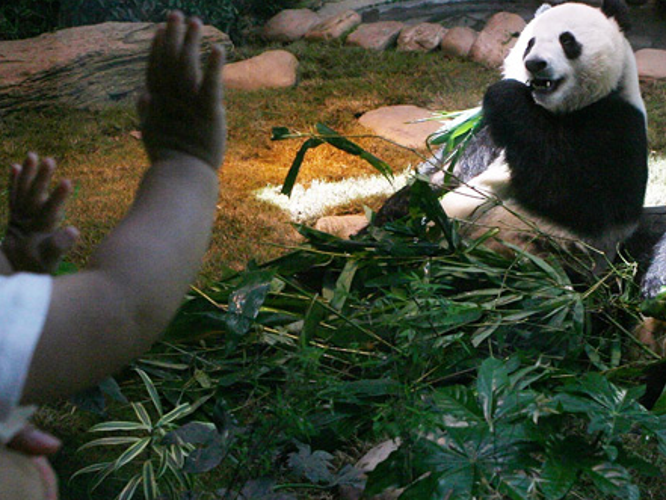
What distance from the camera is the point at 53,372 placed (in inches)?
30.0

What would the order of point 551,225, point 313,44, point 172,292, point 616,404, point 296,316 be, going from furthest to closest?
point 313,44 → point 551,225 → point 296,316 → point 616,404 → point 172,292

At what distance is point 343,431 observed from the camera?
195 centimetres

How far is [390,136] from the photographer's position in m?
4.66

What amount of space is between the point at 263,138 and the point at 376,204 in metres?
0.82

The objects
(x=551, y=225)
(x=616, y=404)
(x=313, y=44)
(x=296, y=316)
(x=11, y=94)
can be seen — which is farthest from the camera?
(x=313, y=44)

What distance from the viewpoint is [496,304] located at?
2441 mm

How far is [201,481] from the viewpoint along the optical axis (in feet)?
7.21

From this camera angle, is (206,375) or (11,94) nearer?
(206,375)

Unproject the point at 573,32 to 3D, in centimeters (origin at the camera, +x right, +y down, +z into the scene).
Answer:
(79, -71, 325)

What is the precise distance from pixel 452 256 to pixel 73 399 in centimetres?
113

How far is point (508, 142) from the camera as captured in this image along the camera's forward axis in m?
3.28

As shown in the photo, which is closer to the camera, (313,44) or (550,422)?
(550,422)

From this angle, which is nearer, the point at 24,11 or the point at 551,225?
the point at 551,225

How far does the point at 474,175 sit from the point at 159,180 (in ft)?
8.45

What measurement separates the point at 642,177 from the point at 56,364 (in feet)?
9.18

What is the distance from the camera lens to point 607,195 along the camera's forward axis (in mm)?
3178

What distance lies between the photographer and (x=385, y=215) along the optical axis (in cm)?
329

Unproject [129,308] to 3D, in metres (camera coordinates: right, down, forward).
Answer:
(-0.17, 0.05, 0.81)

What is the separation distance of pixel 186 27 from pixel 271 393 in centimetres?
125

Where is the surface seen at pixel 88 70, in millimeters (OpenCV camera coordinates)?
(-1111, -808, 4415)

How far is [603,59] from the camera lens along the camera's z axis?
10.6ft

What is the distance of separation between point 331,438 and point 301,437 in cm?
20
